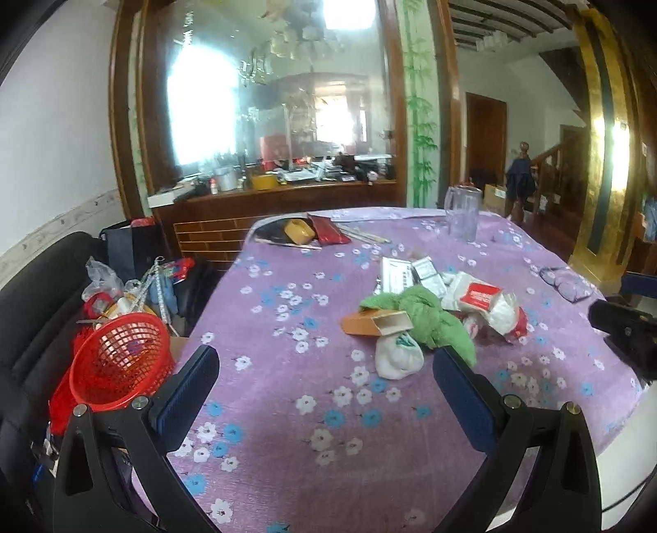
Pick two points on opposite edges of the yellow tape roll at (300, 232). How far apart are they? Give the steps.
Actual span ~ 7.9 cm
Edges: (287, 221), (309, 243)
Span in pixels = sqrt((309 - 287)**2 + (243 - 221)**2) = 31 px
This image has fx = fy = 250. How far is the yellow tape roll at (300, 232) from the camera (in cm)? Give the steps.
Depth = focal length * actual span / span in pixels = 250 * 7.9 / 31 = 63.7 cm
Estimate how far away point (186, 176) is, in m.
1.14
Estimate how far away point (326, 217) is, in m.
0.76
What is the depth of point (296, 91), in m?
0.93
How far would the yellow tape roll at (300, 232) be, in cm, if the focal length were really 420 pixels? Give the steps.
Depth = focal length * actual span / span in pixels = 420 * 7.9 / 31 = 107.0 cm
